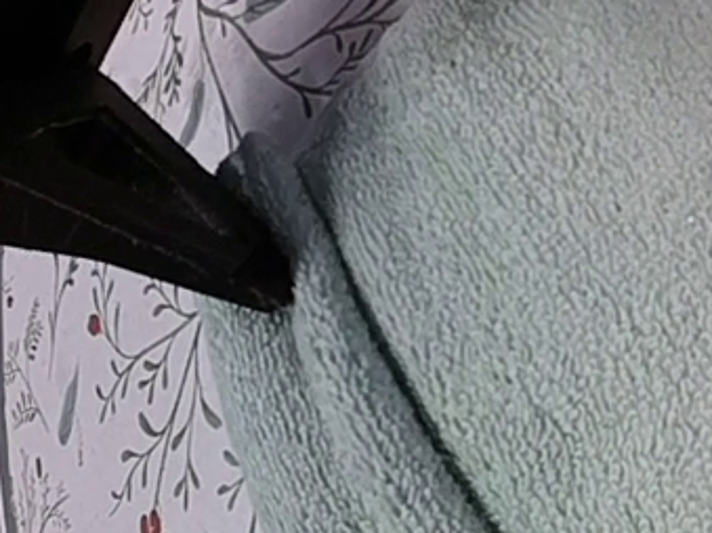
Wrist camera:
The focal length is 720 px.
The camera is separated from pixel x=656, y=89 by 8.5 cm.
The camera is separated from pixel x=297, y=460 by 11.4 cm.
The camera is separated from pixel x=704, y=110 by 7.9 cm.
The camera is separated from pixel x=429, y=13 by 12.0 cm.
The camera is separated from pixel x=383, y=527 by 9.9 cm.
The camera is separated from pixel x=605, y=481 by 8.0 cm.
